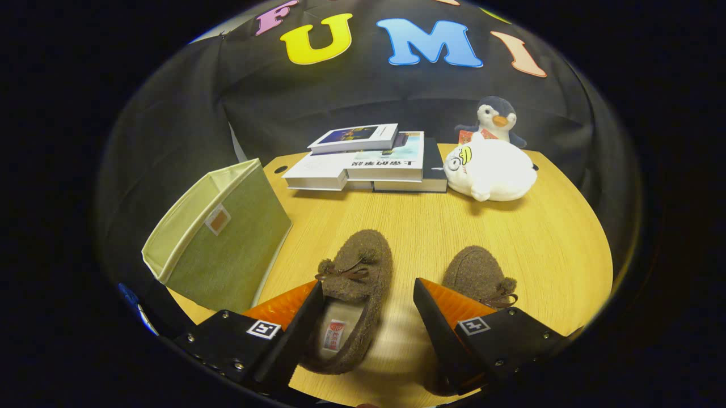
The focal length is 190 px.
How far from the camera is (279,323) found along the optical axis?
0.075m

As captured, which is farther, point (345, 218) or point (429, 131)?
point (429, 131)

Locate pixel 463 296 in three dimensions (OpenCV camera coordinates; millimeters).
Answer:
(66, 68, 104)

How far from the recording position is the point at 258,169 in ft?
0.899

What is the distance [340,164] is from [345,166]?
0.025 m

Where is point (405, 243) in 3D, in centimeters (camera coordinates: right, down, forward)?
(6.0, 6.0, 29.0)

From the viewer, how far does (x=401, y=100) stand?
56.3 cm

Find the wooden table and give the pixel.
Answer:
(544, 238)

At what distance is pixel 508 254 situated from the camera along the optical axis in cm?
22.6

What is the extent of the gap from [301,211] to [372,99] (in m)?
0.544

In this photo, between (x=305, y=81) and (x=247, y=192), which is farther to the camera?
(x=305, y=81)

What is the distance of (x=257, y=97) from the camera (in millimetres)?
601

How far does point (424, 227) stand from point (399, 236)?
0.047m

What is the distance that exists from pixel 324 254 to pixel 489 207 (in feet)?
1.061

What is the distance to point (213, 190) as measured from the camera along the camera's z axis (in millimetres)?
318

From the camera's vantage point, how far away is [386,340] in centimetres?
17.7

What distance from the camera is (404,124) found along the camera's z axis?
0.633 metres

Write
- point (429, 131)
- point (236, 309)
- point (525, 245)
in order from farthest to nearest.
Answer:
point (429, 131) > point (525, 245) > point (236, 309)
